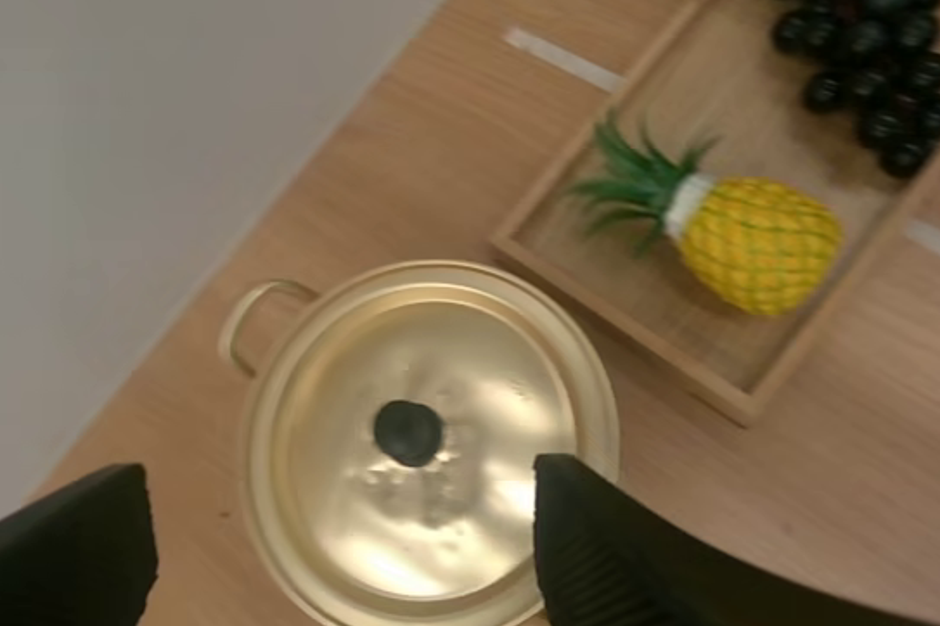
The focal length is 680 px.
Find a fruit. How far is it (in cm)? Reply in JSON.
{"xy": [757, 239], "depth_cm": 29.2}
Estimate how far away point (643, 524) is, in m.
0.088
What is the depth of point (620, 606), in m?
0.082
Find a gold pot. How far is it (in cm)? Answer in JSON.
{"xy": [411, 398], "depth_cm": 30.0}
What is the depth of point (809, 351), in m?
0.333
